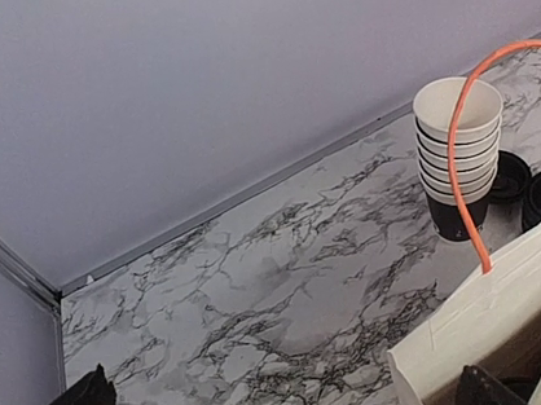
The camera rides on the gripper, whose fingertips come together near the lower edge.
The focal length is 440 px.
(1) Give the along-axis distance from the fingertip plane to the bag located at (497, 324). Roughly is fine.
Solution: 12 cm in the pointing direction.
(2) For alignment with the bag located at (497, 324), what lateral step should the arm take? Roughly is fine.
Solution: I'd say 14 cm right.
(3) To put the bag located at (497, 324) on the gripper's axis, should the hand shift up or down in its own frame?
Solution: It's down.
